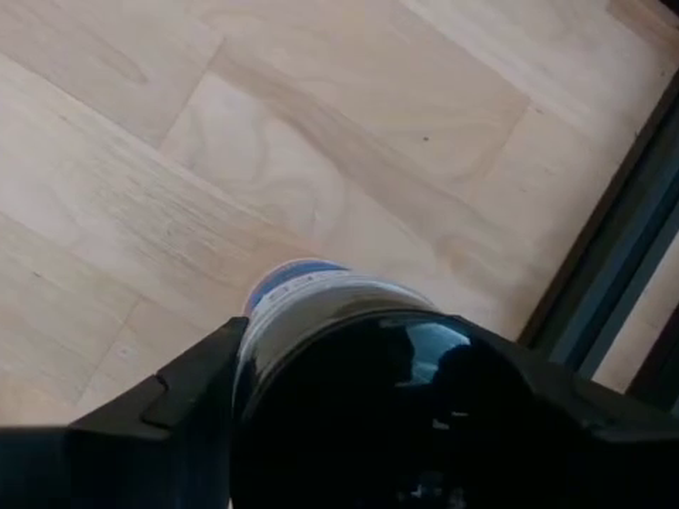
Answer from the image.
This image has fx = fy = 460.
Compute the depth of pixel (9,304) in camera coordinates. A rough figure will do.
15 centimeters or so.
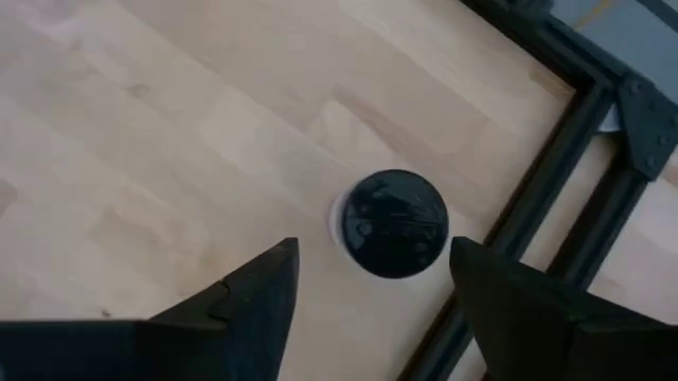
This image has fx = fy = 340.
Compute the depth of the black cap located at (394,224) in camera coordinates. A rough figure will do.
14 centimeters or so.
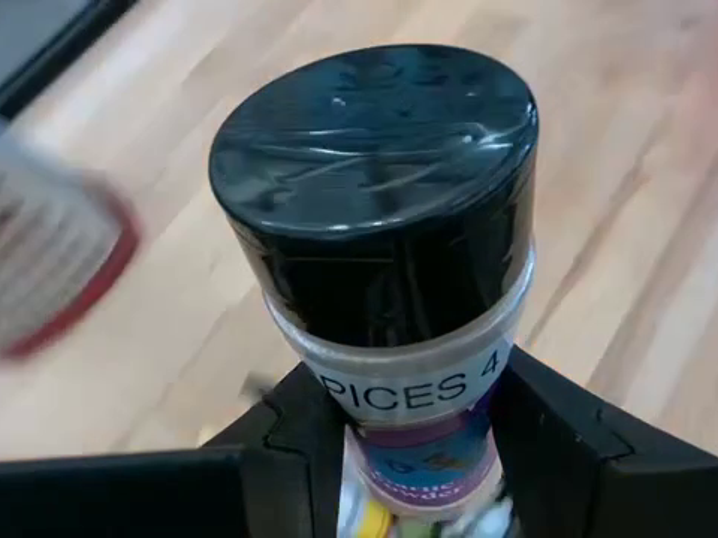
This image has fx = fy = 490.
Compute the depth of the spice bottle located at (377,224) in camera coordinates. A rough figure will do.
5 centimeters or so.
